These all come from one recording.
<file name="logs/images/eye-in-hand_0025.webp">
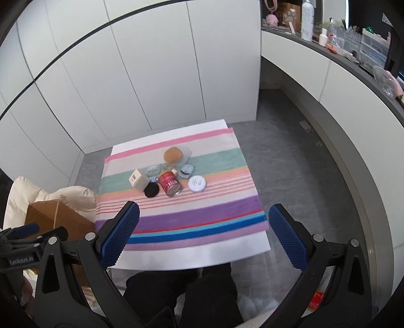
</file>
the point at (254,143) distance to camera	115.0 cm
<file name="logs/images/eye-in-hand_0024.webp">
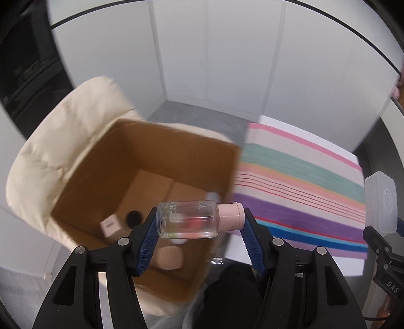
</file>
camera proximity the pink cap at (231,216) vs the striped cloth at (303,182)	The pink cap
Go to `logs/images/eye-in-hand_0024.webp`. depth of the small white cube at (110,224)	34.5 cm
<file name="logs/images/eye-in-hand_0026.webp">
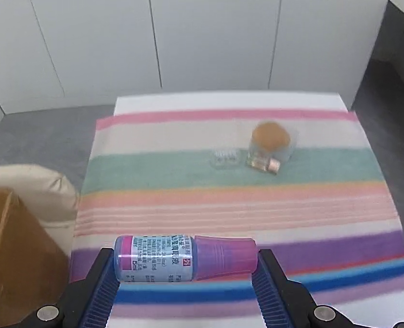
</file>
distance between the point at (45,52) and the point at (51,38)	8.5 cm
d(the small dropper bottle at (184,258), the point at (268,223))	38.1 cm
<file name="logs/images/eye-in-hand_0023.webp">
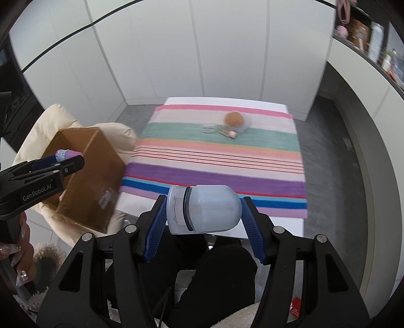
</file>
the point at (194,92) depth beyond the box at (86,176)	89.1 cm
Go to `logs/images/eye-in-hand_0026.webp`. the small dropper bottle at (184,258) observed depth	10.7 cm
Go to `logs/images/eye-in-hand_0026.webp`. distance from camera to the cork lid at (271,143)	51.9 cm
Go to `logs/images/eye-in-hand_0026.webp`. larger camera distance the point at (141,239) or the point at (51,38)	The point at (51,38)
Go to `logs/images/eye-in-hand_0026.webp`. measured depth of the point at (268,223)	46.6 cm
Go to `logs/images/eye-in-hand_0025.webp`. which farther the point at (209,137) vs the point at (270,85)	The point at (270,85)
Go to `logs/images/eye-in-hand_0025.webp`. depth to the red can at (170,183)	45.0 cm
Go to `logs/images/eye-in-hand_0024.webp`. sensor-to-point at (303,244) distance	32.1 cm
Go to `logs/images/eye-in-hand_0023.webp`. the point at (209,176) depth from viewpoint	44.6 cm
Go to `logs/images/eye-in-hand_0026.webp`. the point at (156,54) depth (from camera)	113.2 cm
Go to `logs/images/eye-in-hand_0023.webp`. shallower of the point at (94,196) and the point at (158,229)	The point at (158,229)
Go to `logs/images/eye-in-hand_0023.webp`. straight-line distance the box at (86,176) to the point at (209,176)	35.1 cm
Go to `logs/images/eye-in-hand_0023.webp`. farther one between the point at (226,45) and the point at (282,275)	The point at (226,45)
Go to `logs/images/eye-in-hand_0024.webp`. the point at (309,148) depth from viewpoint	50.4 cm
